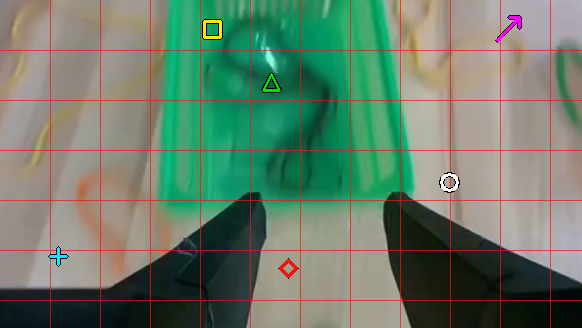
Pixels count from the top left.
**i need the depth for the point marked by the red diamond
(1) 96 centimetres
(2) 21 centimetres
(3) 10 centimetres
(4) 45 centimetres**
(2) 21 centimetres

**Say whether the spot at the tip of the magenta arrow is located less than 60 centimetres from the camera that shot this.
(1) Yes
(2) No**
(1) Yes

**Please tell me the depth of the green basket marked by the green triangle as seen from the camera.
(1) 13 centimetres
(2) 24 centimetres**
(2) 24 centimetres

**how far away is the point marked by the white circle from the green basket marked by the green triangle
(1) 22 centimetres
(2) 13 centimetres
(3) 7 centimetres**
(2) 13 centimetres

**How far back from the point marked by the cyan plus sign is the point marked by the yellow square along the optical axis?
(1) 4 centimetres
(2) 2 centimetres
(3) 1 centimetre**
(1) 4 centimetres

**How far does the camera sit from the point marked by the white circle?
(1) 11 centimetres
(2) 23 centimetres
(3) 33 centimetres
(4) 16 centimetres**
(2) 23 centimetres

